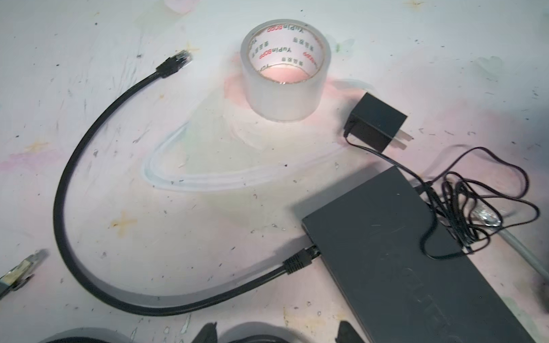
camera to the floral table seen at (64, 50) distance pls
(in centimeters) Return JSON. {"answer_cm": 31.0}
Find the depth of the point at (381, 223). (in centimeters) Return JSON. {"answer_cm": 19.0}
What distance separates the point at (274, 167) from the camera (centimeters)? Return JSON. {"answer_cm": 23.9}
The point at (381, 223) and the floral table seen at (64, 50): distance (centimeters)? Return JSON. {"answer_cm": 42.0}
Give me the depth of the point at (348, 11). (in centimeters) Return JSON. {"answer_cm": 35.8}
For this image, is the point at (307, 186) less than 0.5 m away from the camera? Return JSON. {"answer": true}
